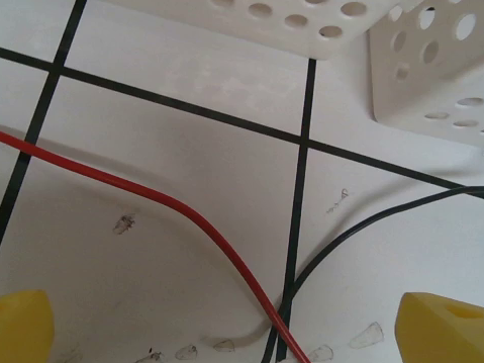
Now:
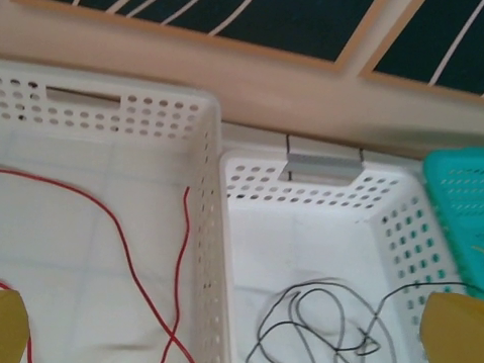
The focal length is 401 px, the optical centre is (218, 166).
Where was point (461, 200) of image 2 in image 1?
out of view
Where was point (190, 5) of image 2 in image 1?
out of view
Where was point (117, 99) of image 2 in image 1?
out of view
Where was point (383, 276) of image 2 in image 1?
out of view
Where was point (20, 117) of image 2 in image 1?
out of view
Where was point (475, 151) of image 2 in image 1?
out of view
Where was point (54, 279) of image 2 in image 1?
out of view
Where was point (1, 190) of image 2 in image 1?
out of view
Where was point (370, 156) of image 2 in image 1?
out of view
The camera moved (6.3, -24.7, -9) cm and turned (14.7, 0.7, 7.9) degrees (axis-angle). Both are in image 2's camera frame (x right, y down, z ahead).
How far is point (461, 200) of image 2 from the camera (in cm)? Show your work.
Same point in image 1: out of view, so can't triangulate
Depth: about 44.8 cm
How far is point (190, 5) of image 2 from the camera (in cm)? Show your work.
Same point in image 1: out of view, so can't triangulate
Depth: about 36.1 cm
